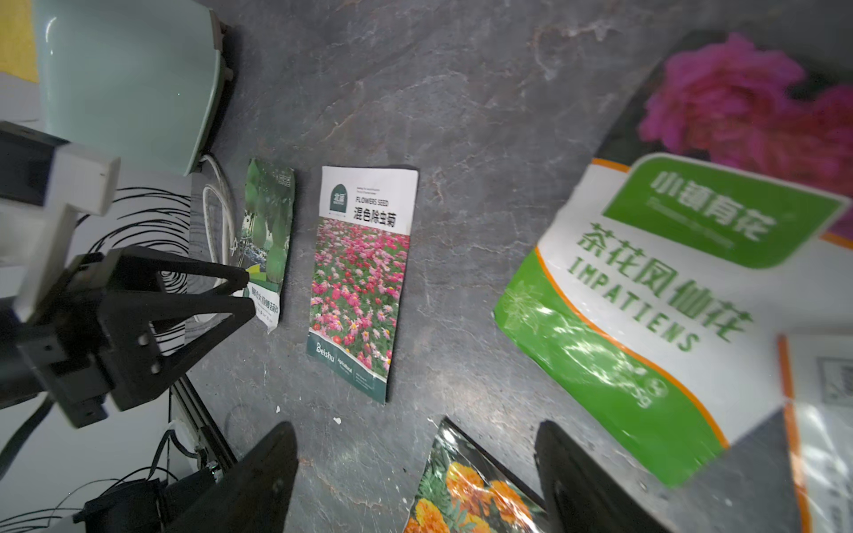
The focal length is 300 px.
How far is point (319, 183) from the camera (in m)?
0.287
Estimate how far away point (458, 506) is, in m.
0.194
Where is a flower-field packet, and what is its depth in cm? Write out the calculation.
Position in the image: (365, 196)
Endpoints: (350, 382), (370, 169)
Apparent size = sqrt((370 - 350)**2 + (382 - 169)**2) = 214 px
True size ~ 16.9 cm
Distance from the camera = focal length * true size / apparent size = 300 * 16.9 / 214 = 23.7 cm
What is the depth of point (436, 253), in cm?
20.4
